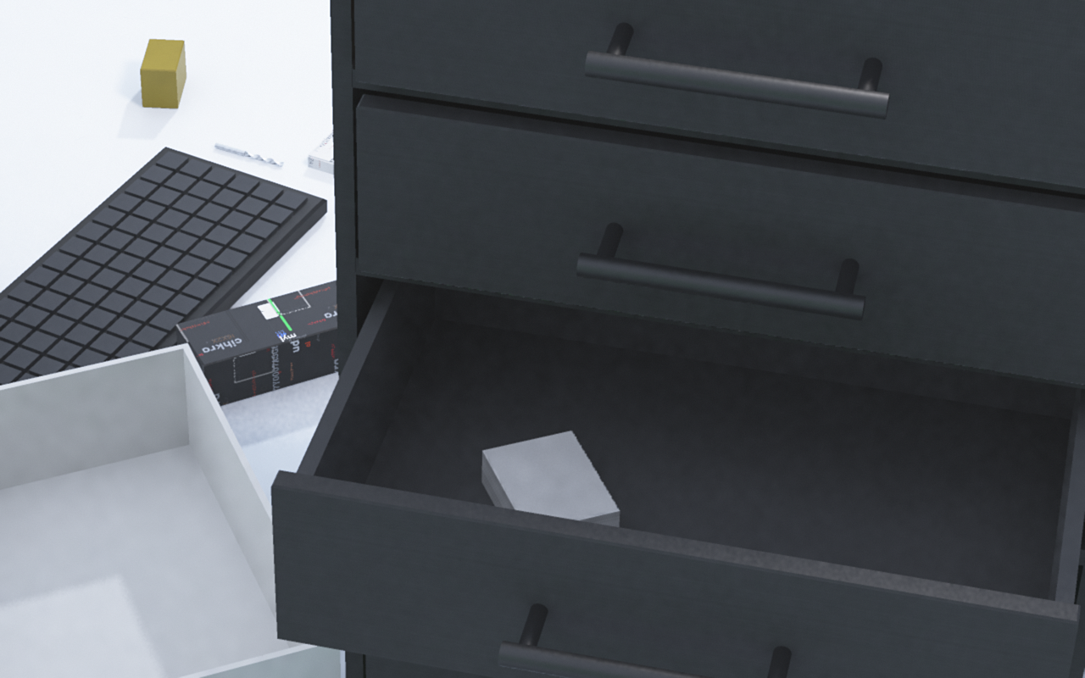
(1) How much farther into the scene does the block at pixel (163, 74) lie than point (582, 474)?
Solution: The block at pixel (163, 74) sits 0.66 metres further back.
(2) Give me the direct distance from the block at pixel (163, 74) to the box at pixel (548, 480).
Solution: roughly 0.76 metres
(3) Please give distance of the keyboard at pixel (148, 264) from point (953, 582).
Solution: Looks like 0.71 metres.
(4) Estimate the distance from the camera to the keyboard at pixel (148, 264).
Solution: Roughly 1.86 metres.
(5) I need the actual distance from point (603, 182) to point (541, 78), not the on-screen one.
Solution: My estimate is 0.06 metres.
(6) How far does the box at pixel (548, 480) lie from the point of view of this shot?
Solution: Maybe 1.35 metres.
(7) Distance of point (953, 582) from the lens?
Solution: Point (953, 582) sits about 1.34 metres away.
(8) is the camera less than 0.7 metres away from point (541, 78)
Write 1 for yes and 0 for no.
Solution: 0
